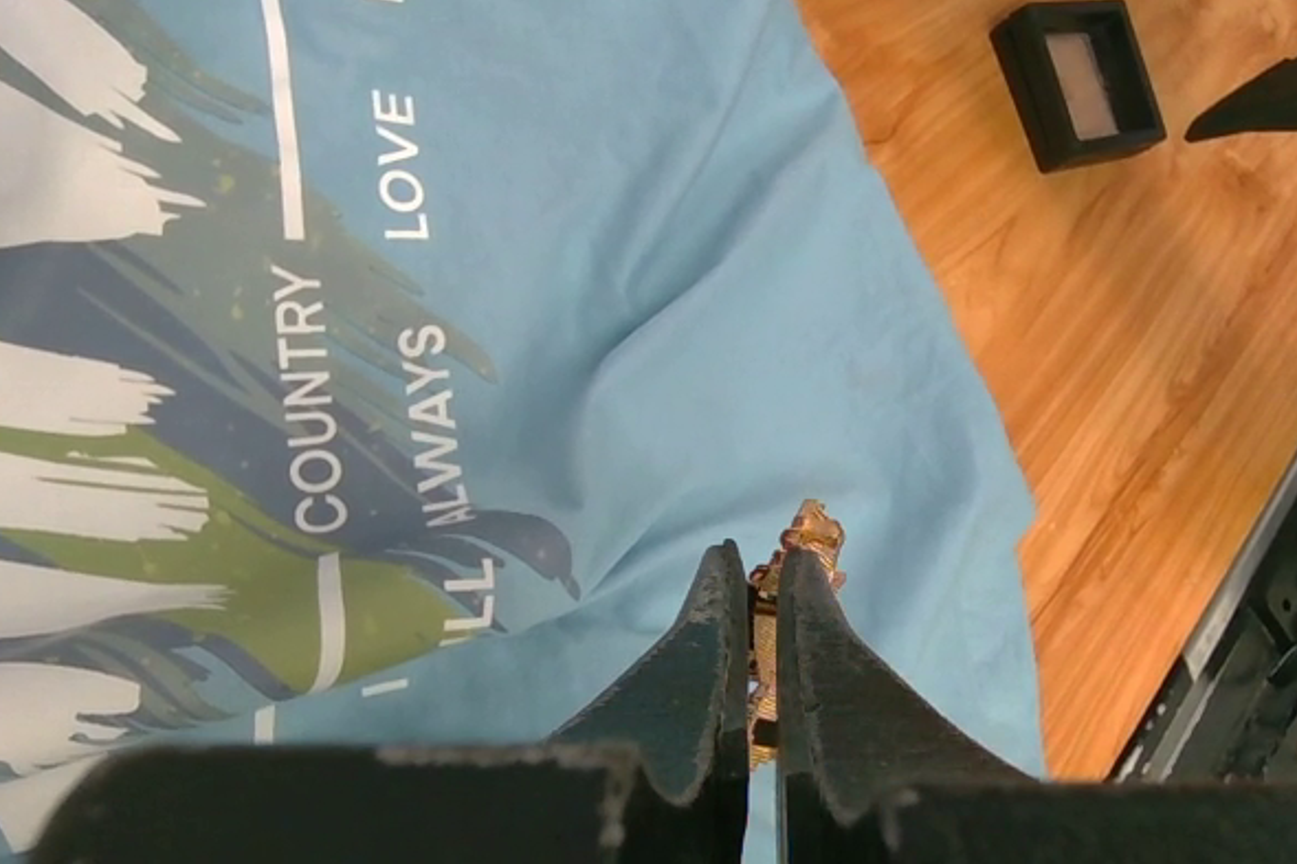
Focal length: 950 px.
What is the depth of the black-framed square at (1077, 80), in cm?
42.8
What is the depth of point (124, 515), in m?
0.226
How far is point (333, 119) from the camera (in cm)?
26.3
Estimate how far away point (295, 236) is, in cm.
25.6
